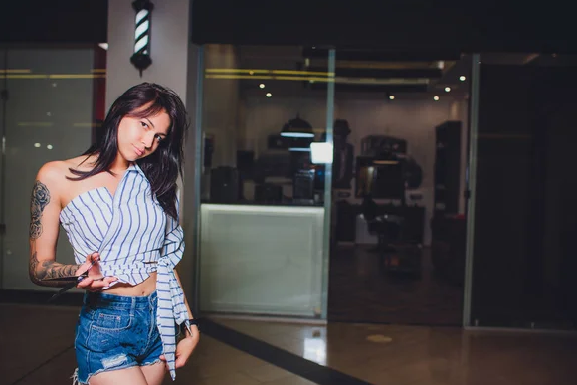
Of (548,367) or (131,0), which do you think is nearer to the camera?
(548,367)

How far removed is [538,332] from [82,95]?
14.6 ft

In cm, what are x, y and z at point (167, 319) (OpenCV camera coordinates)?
(-34, 36, 151)

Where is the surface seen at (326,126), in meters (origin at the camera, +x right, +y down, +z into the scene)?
(0.33, -0.57, 4.60)

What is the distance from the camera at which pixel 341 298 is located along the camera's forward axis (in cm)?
555

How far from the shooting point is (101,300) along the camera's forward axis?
1.43m

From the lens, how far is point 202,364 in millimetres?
3506

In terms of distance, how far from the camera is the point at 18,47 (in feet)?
15.7

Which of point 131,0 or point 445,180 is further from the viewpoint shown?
point 445,180

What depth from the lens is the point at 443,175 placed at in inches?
409

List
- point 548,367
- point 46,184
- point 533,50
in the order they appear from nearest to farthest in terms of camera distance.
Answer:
point 46,184 < point 548,367 < point 533,50

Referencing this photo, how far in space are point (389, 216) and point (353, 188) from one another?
1.01 metres

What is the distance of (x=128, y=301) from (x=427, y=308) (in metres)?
4.23

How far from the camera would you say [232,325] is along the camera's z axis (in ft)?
14.6

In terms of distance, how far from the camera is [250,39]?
437cm

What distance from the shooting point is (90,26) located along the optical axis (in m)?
4.43

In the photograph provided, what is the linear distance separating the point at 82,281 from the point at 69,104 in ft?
13.1

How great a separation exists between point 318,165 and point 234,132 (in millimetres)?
803

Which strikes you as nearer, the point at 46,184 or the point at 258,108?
the point at 46,184

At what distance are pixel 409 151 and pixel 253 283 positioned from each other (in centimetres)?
693

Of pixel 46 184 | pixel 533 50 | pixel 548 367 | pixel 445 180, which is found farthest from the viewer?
pixel 445 180

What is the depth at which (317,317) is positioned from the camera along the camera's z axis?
4.61 meters

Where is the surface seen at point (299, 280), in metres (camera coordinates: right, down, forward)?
(0.10, 0.76, 4.67)
